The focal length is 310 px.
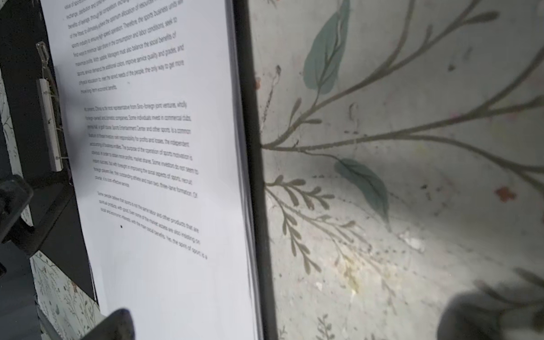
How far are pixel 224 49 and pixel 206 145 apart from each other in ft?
0.147

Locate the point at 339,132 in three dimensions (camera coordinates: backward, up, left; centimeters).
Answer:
(-10.6, 1.3, -2.4)

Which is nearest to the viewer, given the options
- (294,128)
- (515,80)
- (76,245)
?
(515,80)

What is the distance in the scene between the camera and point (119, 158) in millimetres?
222

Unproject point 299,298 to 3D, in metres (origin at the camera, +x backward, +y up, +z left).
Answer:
(-0.136, -0.052, -0.012)

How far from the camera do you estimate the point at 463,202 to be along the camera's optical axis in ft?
0.274

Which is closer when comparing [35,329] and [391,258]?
[391,258]

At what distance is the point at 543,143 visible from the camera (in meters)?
0.069

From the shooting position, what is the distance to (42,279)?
20.22 inches

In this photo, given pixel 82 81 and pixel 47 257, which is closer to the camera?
pixel 82 81

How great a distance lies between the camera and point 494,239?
0.080 metres

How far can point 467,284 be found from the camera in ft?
0.287

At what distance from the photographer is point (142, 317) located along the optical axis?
25.3 centimetres

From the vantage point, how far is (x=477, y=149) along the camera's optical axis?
78 mm

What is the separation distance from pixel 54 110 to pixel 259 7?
9.45 inches

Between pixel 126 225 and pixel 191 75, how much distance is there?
0.139 meters

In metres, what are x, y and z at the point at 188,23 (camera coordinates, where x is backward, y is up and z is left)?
(-0.143, 0.065, 0.039)

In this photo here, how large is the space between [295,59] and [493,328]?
0.329ft

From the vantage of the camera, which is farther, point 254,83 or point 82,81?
point 82,81

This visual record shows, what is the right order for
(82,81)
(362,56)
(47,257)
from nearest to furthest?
1. (362,56)
2. (82,81)
3. (47,257)

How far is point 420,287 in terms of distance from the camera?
0.319 feet

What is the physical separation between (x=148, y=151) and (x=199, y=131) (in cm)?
5.6

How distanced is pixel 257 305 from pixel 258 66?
106mm
